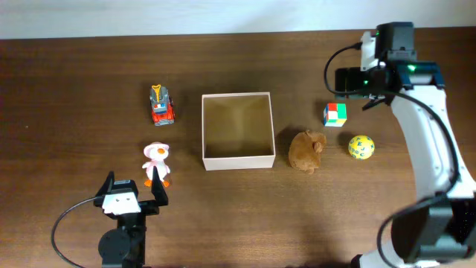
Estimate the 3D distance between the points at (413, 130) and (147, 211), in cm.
52.9
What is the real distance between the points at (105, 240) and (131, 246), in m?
0.05
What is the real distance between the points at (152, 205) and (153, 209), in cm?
2.4
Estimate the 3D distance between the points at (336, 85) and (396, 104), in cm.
20.8
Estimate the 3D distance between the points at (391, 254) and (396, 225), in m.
0.09
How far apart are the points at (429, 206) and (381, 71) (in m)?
0.24
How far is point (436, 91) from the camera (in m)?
0.51
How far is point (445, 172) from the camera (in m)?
0.45
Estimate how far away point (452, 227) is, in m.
0.47
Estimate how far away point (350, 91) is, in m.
0.71
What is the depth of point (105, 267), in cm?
57.8
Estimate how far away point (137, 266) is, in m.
0.67
